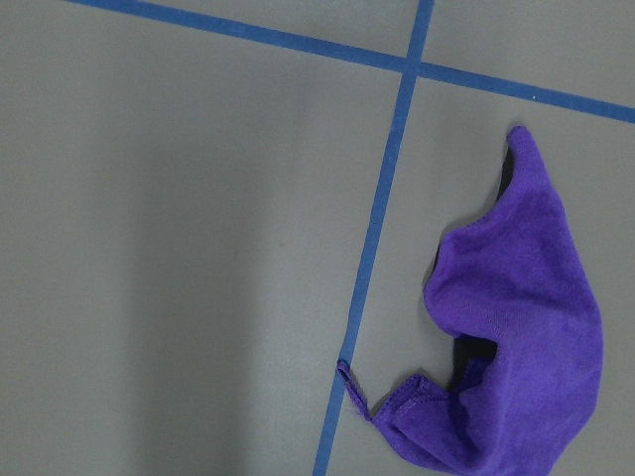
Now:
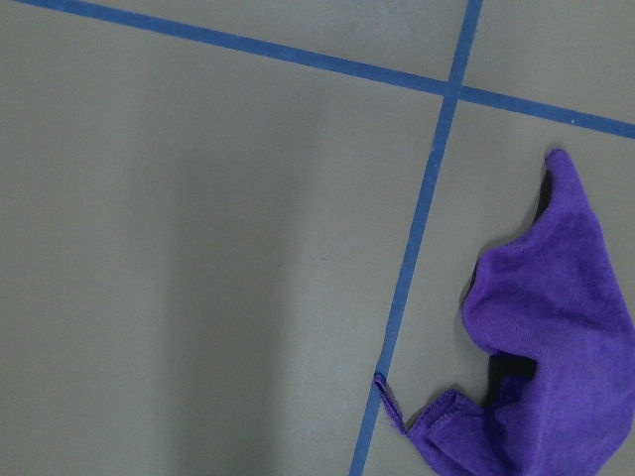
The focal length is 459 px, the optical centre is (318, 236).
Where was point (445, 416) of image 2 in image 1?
[410, 401]
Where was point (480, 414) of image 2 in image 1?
[445, 397]
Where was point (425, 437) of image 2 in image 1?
[390, 423]
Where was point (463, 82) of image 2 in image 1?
[422, 58]
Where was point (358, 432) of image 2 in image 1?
[323, 420]
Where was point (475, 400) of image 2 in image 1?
[441, 384]
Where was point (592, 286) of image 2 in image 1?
[555, 265]
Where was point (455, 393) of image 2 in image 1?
[420, 377]
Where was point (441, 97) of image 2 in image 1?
[399, 74]
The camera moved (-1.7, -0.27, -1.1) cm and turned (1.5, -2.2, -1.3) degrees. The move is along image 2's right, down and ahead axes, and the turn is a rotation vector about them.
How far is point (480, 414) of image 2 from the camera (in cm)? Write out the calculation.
In image 1: (445, 397)
Lens distortion: small
Without the rotation = (445, 397) rotated by (-1.5, 2.2, 1.3) degrees = (462, 416)
Disparity in x = 462 - 480 = -18 px
Pixels from centre = 462 - 318 = 144 px
Depth = (focal length * move right - pixels from centre * move ahead) / disparity = (459 * (-1.7) - 144 * (-1.1)) / (-18) = (-780.3 - (-158.4)) / (-18) = -621.9 / (-18) = 34.5 cm
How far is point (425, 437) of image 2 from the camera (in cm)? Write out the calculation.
In image 1: (390, 423)
Lens distortion: small
Without the rotation = (390, 423) rotated by (-1.5, 2.2, 1.3) degrees = (405, 440)
Disparity in x = 405 - 425 = -20 px
Pixels from centre = 405 - 318 = 87 px
Depth = (focal length * move right - pixels from centre * move ahead) / disparity = (459 * (-1.7) - 87 * (-1.1)) / (-20) = (-780.3 - (-95.7)) / (-20) = -684.6 / (-20) = 34.2 cm
